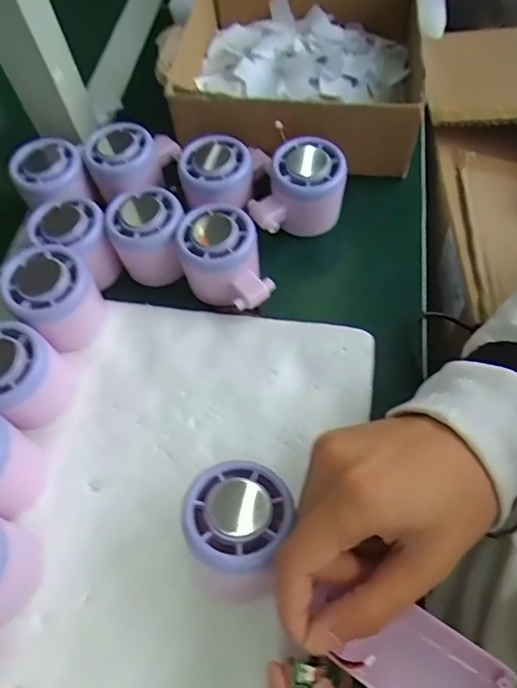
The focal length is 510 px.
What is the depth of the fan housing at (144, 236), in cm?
38.6
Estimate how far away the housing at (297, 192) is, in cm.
39.8
